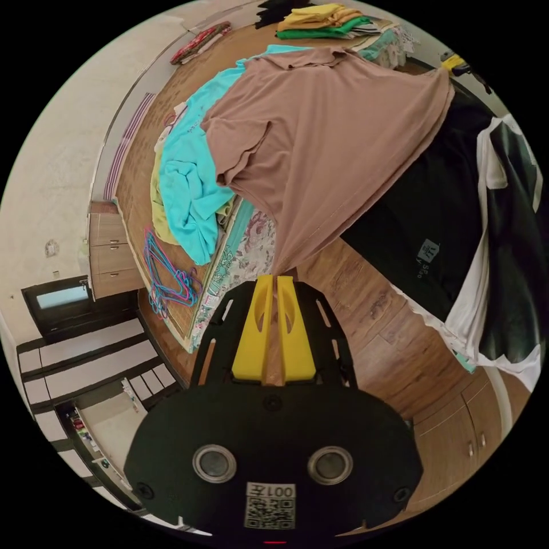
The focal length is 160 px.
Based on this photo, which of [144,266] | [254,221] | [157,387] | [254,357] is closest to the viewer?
[254,357]

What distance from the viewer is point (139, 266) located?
774 millimetres

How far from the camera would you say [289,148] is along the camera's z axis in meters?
0.262

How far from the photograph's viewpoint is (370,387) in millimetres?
881

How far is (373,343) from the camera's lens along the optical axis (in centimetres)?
83.5

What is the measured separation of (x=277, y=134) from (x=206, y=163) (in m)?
0.219

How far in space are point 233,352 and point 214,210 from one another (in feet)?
1.179

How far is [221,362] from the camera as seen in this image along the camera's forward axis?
0.063 metres

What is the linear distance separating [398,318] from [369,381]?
1.660 ft

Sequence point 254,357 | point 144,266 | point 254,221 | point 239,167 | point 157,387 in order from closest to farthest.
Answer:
1. point 254,357
2. point 239,167
3. point 254,221
4. point 144,266
5. point 157,387

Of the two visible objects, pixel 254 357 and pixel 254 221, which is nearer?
pixel 254 357

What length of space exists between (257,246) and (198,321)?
35.3cm

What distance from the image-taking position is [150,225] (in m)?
0.626

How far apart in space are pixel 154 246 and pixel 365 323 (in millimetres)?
1166

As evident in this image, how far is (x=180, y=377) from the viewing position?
2.243 m

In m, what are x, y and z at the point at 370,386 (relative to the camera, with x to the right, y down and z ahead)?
(0.651, 0.764, 0.880)

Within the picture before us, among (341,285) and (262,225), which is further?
(341,285)

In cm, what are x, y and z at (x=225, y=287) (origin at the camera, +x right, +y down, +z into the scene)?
(-18.0, 3.0, 51.9)

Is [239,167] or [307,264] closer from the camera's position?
[239,167]

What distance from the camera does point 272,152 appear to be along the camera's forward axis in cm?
27.3

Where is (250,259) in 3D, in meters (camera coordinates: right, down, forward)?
(-0.097, -0.066, 0.534)

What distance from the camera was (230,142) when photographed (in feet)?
0.951

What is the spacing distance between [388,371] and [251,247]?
1.129m
